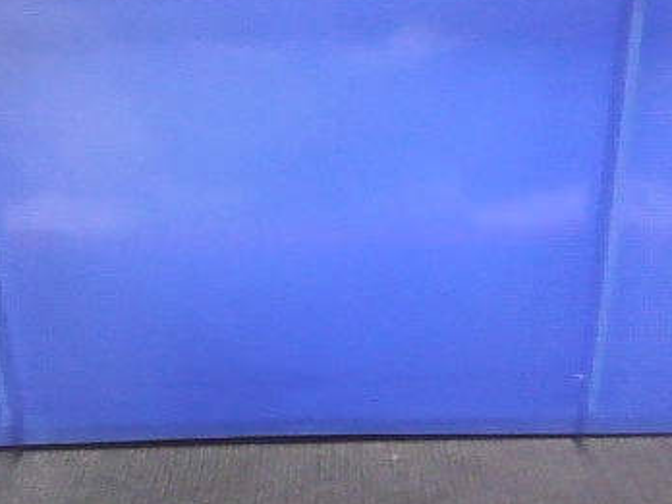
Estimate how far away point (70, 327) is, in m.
0.308
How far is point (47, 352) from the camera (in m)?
0.313
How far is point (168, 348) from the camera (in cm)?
31.1
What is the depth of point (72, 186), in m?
0.287
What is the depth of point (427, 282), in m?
0.299
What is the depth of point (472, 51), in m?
0.270
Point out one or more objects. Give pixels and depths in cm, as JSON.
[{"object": "blue plastic bin", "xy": [114, 161], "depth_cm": 28.3}]
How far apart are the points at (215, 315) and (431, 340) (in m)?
0.071
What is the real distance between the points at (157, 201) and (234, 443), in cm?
9.2
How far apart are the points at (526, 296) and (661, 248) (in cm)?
4.5
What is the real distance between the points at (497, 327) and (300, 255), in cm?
6.8
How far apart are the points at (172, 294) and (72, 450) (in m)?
0.073
